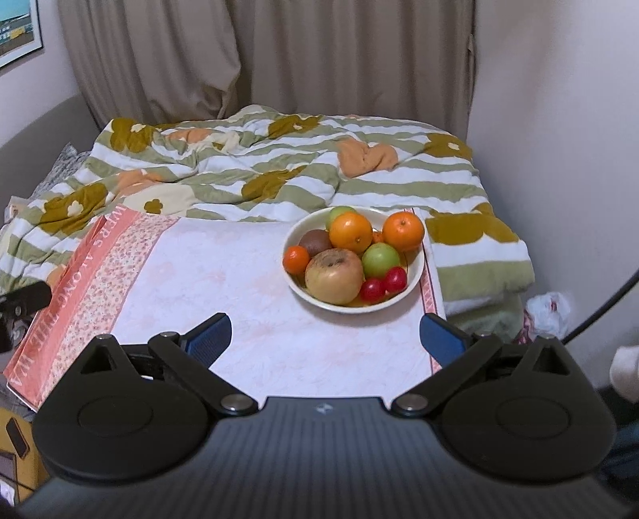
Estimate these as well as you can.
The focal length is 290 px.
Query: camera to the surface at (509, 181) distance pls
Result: 93.1 cm
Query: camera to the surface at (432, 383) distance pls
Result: 6.4 cm
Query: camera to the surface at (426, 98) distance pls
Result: 134.7 cm
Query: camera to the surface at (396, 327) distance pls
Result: 36.2 cm
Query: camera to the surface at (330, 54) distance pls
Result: 122.5 cm
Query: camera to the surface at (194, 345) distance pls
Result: 9.7 cm
